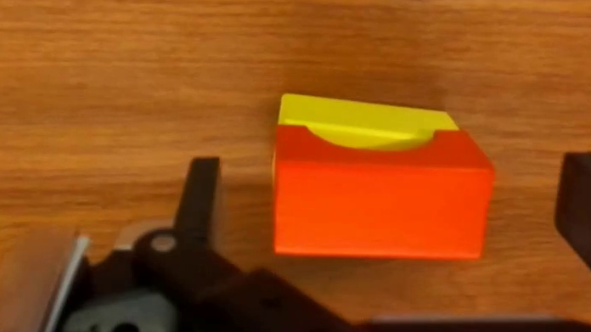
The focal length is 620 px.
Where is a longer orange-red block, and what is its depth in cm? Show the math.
Location: (368, 202)
Edges: (274, 189), (490, 195)
Size in pixels = √((490 − 274)² + (195 − 189)²) = 216 px
Actual size ≈ 6.5 cm
Depth = focal length × actual size / size in pixels = 620 × 6.5 / 216 = 18.7 cm
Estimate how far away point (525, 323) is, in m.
0.096
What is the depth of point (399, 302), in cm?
26.5
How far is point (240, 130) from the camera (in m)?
0.237
